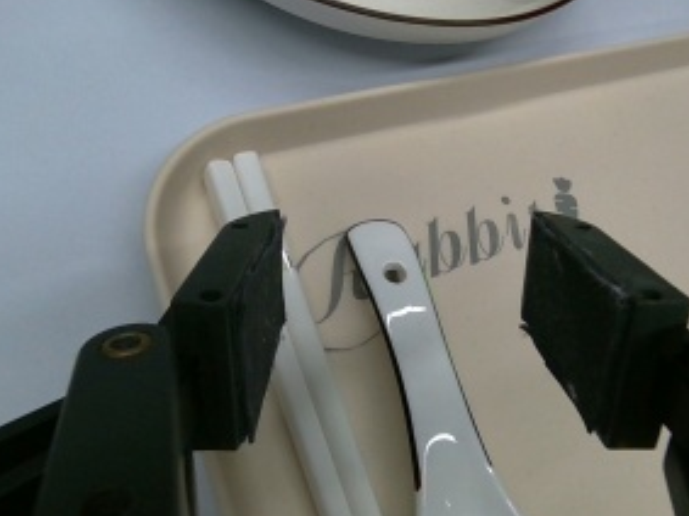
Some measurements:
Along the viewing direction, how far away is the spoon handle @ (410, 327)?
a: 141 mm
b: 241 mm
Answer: a
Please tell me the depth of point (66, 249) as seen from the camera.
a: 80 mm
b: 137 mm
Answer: b
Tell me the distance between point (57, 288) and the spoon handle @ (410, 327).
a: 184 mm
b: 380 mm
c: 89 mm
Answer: c
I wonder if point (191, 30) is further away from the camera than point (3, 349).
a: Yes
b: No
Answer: a
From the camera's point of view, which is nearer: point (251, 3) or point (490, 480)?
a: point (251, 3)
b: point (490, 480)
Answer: b
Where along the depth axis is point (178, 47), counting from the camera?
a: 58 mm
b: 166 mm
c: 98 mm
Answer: b
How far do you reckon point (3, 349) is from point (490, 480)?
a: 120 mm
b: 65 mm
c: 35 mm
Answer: a
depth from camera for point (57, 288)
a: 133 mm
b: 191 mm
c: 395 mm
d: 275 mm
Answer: a
